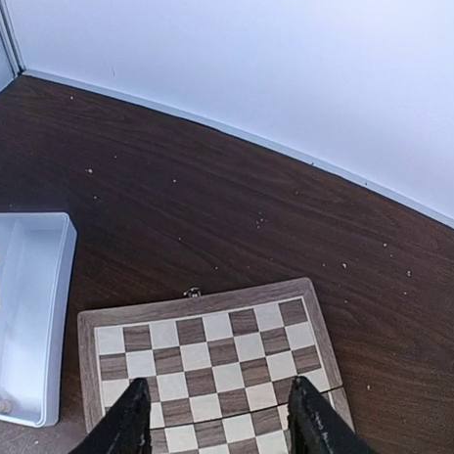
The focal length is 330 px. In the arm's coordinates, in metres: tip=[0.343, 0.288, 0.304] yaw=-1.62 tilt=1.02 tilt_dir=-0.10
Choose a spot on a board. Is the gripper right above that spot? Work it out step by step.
Board: pixel (220, 356)
Spot straight below the gripper: (202, 411)
Error right in the image ~ 0.019 m
Error up in the image ~ 0.062 m
Image right, in the arm's axes = (cos(yaw), sin(yaw)) = (cos(-1.62), sin(-1.62)) = (-0.049, -0.999)
Image up, in the arm's axes = (-sin(yaw), cos(yaw)) = (0.999, -0.049)
Move = error right * image right + error up * image up = 0.019 * (-0.049, -0.999) + 0.062 * (0.999, -0.049) = (0.061, -0.022) m
New position = tip + move = (0.343, 0.288) + (0.061, -0.022) = (0.404, 0.266) m
Length of the move = sqrt(0.061**2 + (-0.022)**2) = 0.065 m
Lined up (within 0.02 m)? 0.065 >= 0.02, so no
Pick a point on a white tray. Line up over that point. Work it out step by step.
White tray: pixel (11, 348)
Spot straight below the gripper: (202, 411)
Error right in the image ~ -0.242 m
Error up in the image ~ 0.052 m
Image right, in the arm's axes = (cos(yaw), sin(yaw)) = (cos(-1.62), sin(-1.62)) = (-0.049, -0.999)
Image up, in the arm's axes = (-sin(yaw), cos(yaw)) = (0.999, -0.049)
Move = error right * image right + error up * image up = -0.242 * (-0.049, -0.999) + 0.052 * (0.999, -0.049) = (0.064, 0.239) m
New position = tip + move = (0.343, 0.288) + (0.064, 0.239) = (0.407, 0.527) m
Length of the move = sqrt(0.064**2 + 0.239**2) = 0.247 m
Lined up before the move (within 0.02 m)? 0.247 >= 0.02, so no
